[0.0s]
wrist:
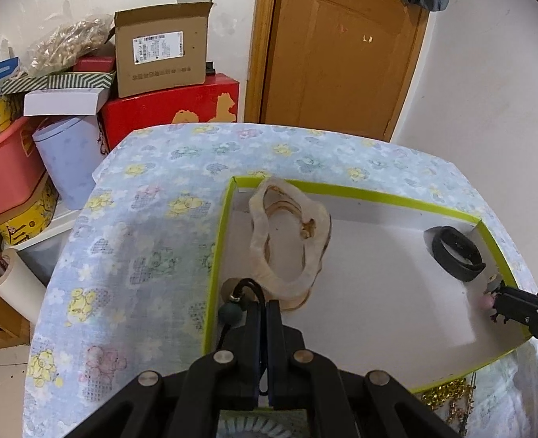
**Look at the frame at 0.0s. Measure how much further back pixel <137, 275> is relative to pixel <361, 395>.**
8.7 cm

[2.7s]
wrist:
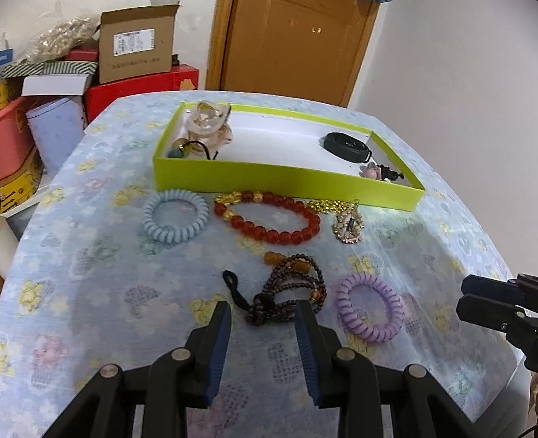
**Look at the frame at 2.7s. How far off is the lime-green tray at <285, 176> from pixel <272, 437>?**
18.4 cm

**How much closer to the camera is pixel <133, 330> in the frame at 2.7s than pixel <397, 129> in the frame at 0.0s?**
115.1 cm

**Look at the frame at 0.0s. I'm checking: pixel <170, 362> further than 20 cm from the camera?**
No

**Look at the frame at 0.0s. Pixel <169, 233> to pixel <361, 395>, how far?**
16.3 cm

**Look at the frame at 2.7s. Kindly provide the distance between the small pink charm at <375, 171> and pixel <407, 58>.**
130.0 cm

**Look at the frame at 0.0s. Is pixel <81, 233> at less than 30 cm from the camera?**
Yes

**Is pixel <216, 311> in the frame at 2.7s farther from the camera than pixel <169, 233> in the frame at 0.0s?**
No

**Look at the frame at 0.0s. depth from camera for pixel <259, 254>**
12.9 cm

